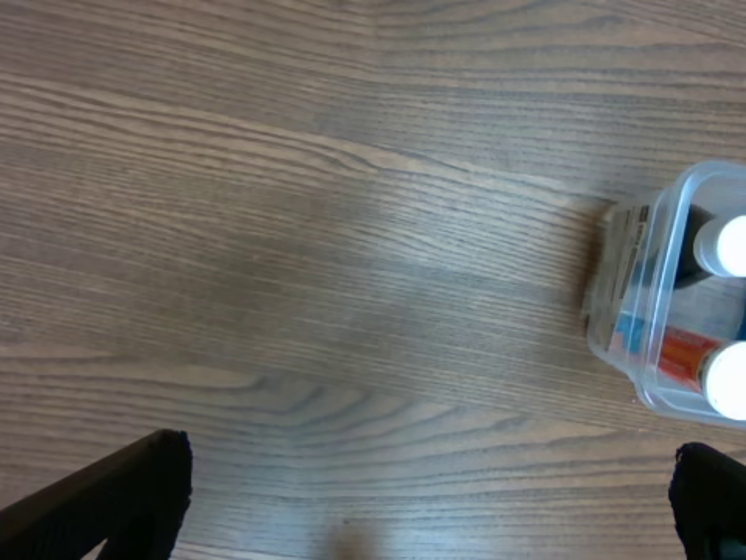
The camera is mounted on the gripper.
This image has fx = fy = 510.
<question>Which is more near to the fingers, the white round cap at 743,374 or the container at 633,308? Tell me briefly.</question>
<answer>That's the white round cap.</answer>
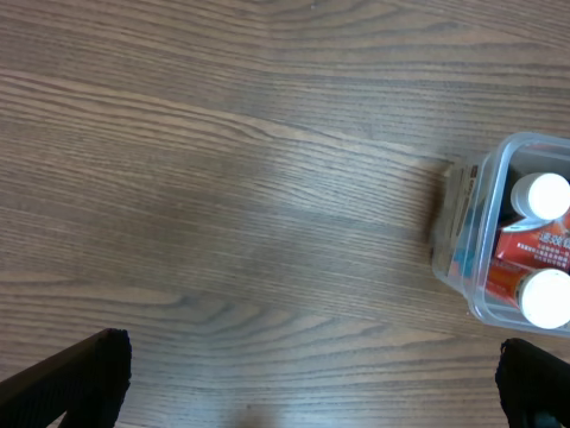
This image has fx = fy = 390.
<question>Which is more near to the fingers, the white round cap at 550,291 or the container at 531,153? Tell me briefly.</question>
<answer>That's the white round cap.</answer>
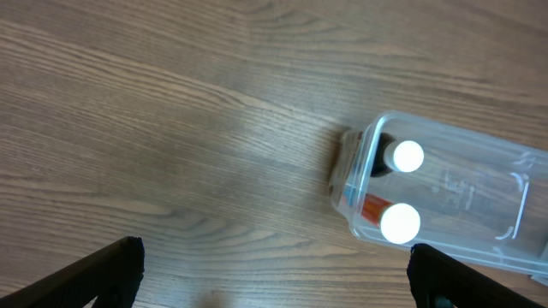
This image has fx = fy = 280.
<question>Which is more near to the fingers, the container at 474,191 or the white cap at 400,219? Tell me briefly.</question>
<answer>That's the white cap.</answer>
